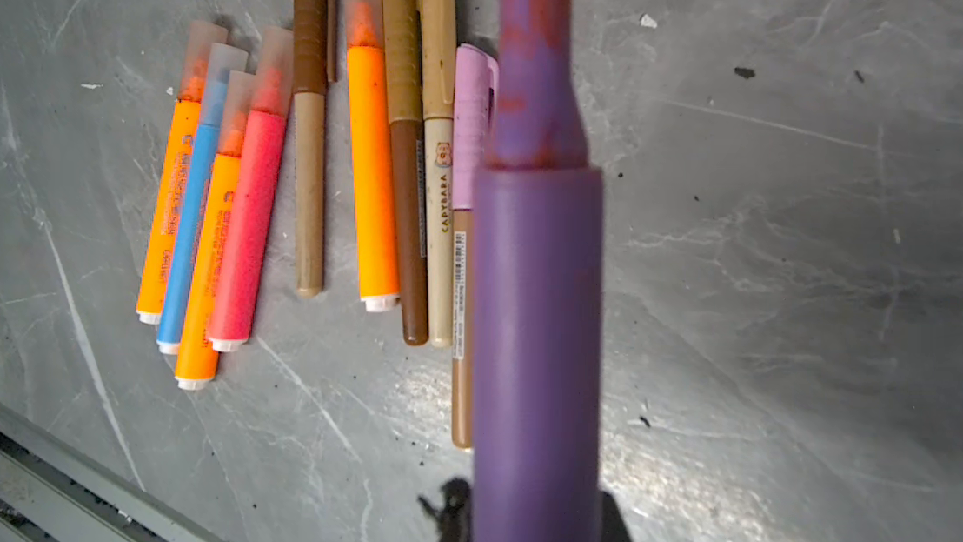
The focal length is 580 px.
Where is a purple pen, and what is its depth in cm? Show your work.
Location: (534, 274)
Edge pixels: (472, 316), (600, 317)
Span in pixels = sqrt((600 - 472)^2 + (317 - 316)^2) = 128 px
True span ≈ 1.4 cm
Distance from the camera = focal length * true span / span in pixels = 580 * 1.4 / 128 = 6.3 cm
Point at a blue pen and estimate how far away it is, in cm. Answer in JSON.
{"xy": [227, 60], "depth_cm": 26.9}
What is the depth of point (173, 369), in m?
0.277
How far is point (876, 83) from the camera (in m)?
0.176
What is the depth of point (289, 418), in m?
0.248
